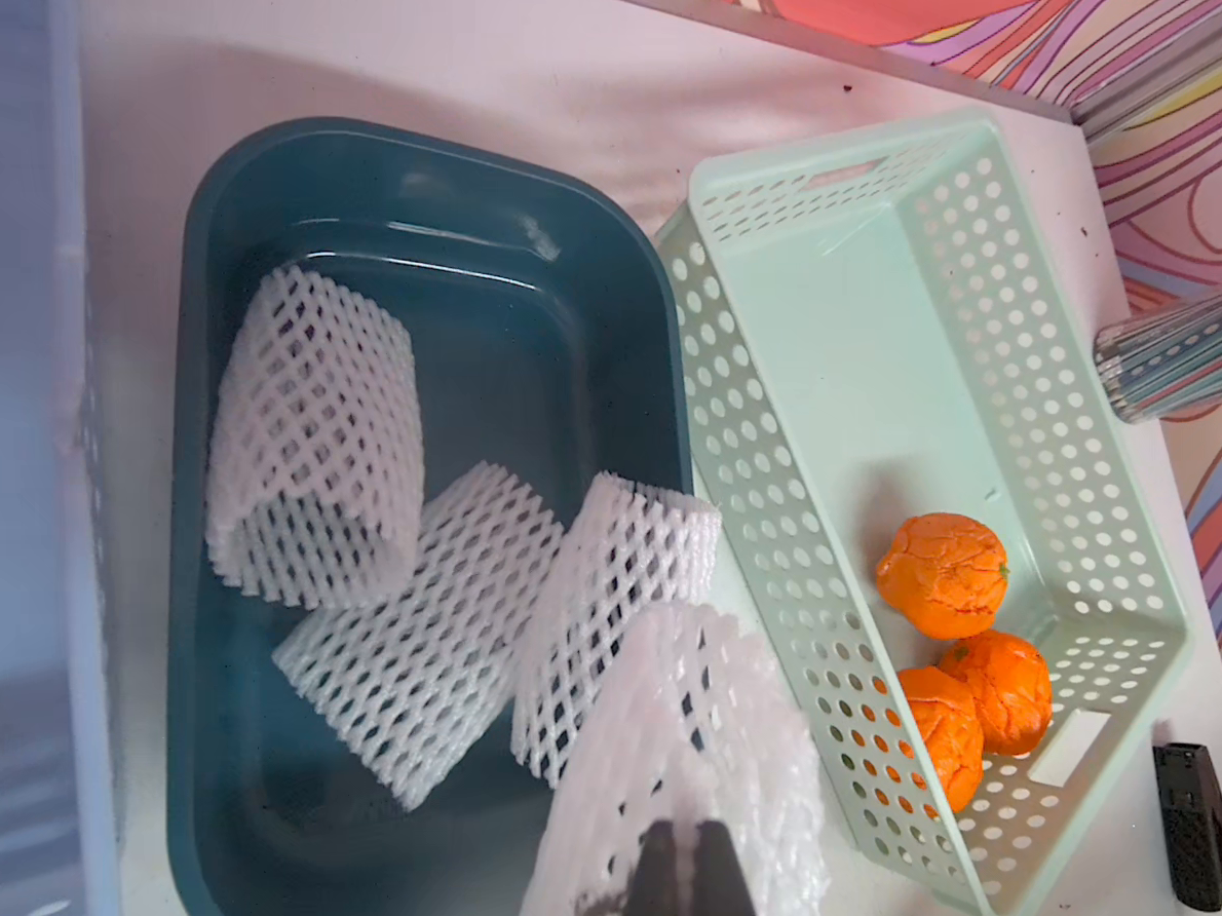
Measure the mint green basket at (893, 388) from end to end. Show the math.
Real span ≈ 33.4 cm
Edge pixels: (785, 147), (1076, 842)
Span in the image = sqrt((1076 - 785)^2 + (842 - 147)^2) = 753 px
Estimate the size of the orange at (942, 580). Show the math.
Real span ≈ 6.1 cm
Edge pixels: (917, 626), (976, 521)
Span in the image = sqrt((976 - 917)^2 + (626 - 521)^2) = 120 px
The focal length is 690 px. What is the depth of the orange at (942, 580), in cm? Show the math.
Depth = focal length * real span / span in the image = 690 * 6.1 / 120 = 35.1 cm
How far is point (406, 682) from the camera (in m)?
0.227
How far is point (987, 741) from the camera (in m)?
0.376
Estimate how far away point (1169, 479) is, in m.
0.619
